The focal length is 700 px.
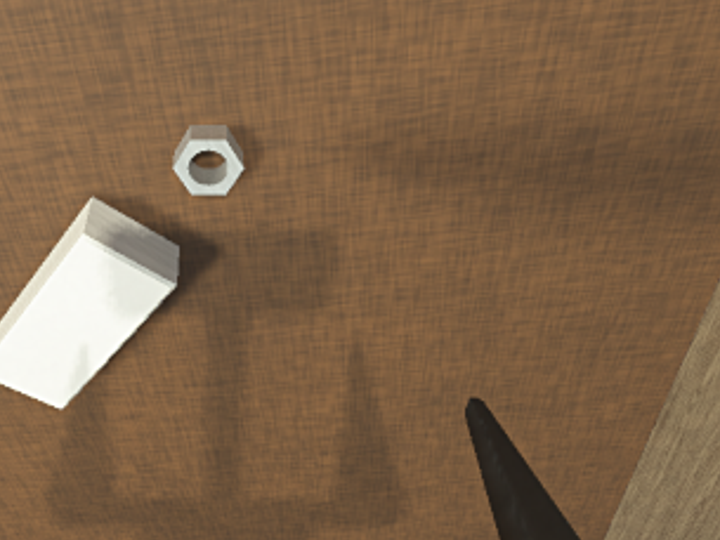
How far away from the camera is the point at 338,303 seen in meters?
0.272

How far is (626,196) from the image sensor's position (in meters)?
0.262

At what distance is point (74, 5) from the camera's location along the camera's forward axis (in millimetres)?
186

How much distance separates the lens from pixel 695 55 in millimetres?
232

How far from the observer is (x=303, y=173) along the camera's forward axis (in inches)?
9.17

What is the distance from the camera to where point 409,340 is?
0.291 meters

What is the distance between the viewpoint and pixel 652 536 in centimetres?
237.6

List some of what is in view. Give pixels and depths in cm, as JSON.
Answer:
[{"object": "block", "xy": [81, 305], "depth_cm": 22.2}, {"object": "nut", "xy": [204, 175], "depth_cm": 22.2}]
